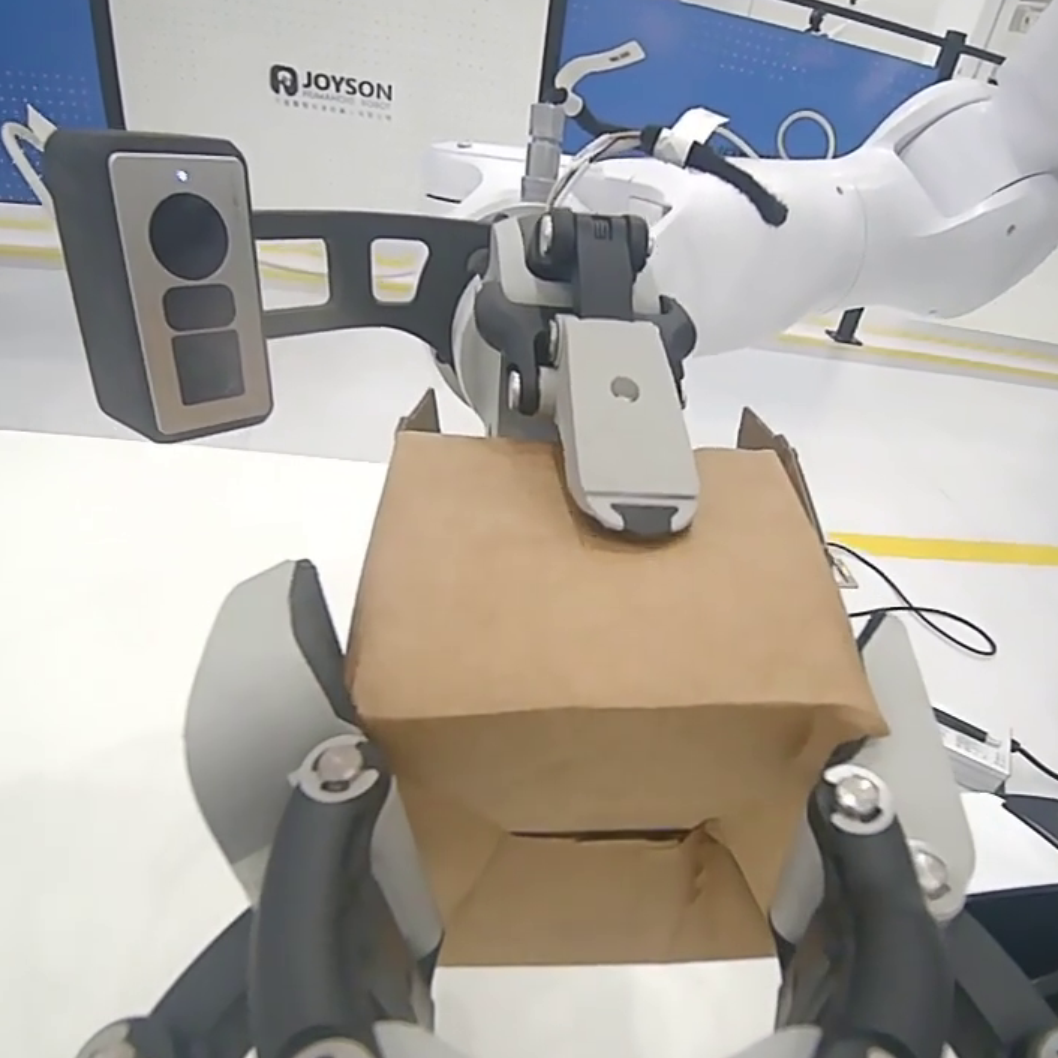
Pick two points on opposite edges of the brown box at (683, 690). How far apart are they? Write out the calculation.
Physical size ≈ 7.2 cm
Edge pixels: (348, 690), (871, 690)
Size in pixels = 871 - 348 = 523 px
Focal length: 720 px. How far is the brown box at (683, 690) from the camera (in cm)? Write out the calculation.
Distance from the camera = focal length · physical size / size in pixels = 720 · 7.2 / 523 = 9.9 cm
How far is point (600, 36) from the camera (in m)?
2.326
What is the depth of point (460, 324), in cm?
22.0
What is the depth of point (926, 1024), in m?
0.066
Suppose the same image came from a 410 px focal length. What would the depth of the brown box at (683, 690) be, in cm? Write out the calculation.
Distance from the camera = focal length · physical size / size in pixels = 410 · 7.2 / 523 = 5.6 cm
